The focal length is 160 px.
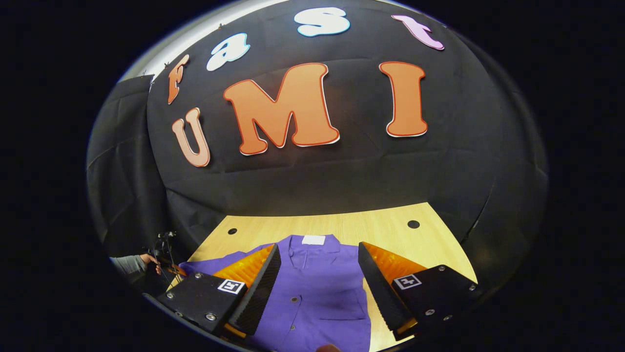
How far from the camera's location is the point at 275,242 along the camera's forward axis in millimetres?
602

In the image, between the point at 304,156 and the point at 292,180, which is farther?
the point at 292,180

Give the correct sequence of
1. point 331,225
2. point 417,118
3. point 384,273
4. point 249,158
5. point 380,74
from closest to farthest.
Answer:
point 384,273
point 380,74
point 417,118
point 249,158
point 331,225

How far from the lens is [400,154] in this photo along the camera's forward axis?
48.9cm

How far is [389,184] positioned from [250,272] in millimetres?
602

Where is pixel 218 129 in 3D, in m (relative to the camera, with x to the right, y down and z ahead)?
(-0.359, -0.219, 0.492)

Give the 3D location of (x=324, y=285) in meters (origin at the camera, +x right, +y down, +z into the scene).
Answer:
(0.029, 0.331, 0.353)

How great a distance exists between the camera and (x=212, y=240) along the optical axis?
62.6cm

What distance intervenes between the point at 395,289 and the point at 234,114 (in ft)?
1.978

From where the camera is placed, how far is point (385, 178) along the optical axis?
563 mm

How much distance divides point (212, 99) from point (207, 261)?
0.721 m

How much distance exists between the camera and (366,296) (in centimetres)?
28.9

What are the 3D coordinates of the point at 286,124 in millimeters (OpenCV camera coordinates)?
(-84, -196, 457)

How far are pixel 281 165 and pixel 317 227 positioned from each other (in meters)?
0.332

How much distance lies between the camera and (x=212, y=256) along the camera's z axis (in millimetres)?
512

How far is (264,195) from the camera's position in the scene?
2.228 feet

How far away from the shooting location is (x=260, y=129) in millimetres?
477

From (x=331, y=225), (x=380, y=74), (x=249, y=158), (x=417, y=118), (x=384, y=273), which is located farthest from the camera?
(x=331, y=225)

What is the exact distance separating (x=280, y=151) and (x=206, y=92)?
0.412 metres

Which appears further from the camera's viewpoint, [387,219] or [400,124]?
[387,219]

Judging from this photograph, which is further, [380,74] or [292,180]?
[292,180]

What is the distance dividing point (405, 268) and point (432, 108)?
0.545 metres

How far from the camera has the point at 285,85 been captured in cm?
37.7
